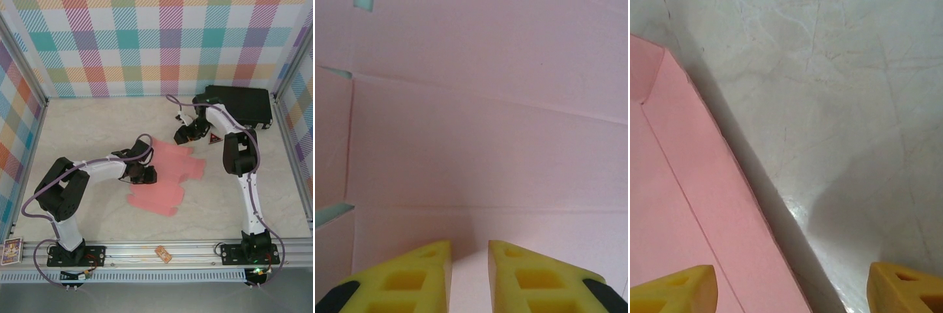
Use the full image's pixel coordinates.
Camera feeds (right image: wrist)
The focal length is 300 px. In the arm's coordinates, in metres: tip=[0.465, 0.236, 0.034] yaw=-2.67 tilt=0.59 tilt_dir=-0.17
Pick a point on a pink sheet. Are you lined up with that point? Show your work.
Pink sheet: at (660, 213)
Spot straight below the gripper: (813, 260)
Error right in the picture: about -0.085 m
Error up in the picture: about 0.006 m
Picture right, in the arm's axes = (cos(yaw), sin(yaw)) = (cos(-2.67), sin(-2.67)) = (-0.891, -0.454)
Picture up, in the arm's axes = (-sin(yaw), cos(yaw)) = (0.454, -0.891)
Move = error right * picture right + error up * picture up = -0.085 * (-0.891, -0.454) + 0.006 * (0.454, -0.891) = (0.078, 0.033) m
Target = tip + move = (0.465, 0.236) + (0.078, 0.033) = (0.543, 0.269) m
Distance to move = sqrt(0.078^2 + 0.033^2) = 0.085 m
Lined up (within 0.02 m)? 0.085 >= 0.02, so no
